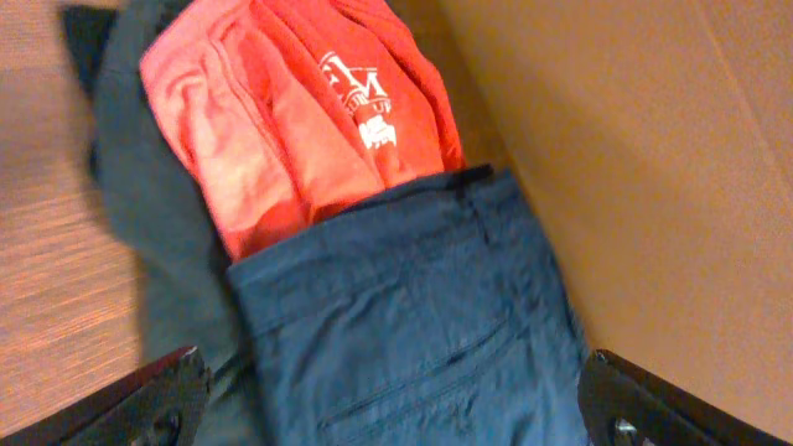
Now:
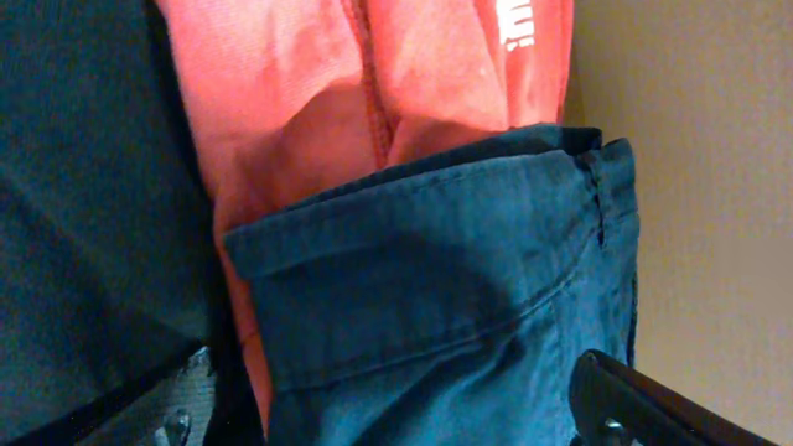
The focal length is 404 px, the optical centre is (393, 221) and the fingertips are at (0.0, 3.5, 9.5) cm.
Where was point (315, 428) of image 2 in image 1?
[278, 349]
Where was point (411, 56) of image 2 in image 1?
[313, 171]
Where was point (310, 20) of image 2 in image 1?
[262, 169]
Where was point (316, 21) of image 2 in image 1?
[265, 169]
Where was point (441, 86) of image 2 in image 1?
[333, 179]
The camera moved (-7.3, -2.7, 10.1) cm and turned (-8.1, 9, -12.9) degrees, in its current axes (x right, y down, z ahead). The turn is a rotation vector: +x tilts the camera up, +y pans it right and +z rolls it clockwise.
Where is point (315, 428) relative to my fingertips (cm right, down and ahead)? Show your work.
In image 1: (278, 349)
Lens distortion: small
With the camera's turn undone = (278, 349) rotated by (8.1, -9, 12.9) degrees = (190, 258)
Disparity in y = 258 - 428 = -170 px
Pixels from centre = 258 - 221 = 37 px
Depth = (focal length × move down - pixels from centre × move ahead) / disparity = (404 × (-2.7) - 37 × 10.1) / (-170) = (-1090.8 - 373.7) / (-170) = -1464.5 / (-170) = 8.6 cm
Right of the camera = (x - centre x) × depth / focal length = (315 - 393) × 8.6 / 404 = -1.7 cm
Down from the camera = (y - centre y) × depth / focal length = (428 - 221) × 8.6 / 404 = 4.4 cm
Offset = (right, down, depth) - fingertips = (-1.7, 4.4, 8.6) - (0.0, 3.5, 9.5) = (-1.7, 0.9, -0.9) cm
Between the fingers? yes
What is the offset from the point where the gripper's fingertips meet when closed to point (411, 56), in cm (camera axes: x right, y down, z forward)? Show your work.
In image 1: (313, 171)
Lens distortion: small
With the camera's turn undone = (313, 171) rotated by (8.1, -9, 12.9) degrees = (262, 83)
Disparity in x = 262 - 411 = -149 px
Pixels from centre = 262 - 393 = -131 px
Depth = (focal length × move right - pixels from centre × move ahead) / disparity = (404 × (-7.3) - (-131) × 10.1) / (-149) = (-2949.2 - (-1323.1)) / (-149) = -1626.1 / (-149) = 10.9 cm
Right of the camera = (x - centre x) × depth / focal length = (411 - 393) × 10.9 / 404 = 0.5 cm
Down from the camera = (y - centre y) × depth / focal length = (56 - 221) × 10.9 / 404 = -4.5 cm
Offset = (right, down, depth) - fingertips = (0.5, -4.5, 10.9) - (0.0, 3.5, 9.5) = (0.5, -8.0, 1.4) cm
Between the fingers? no
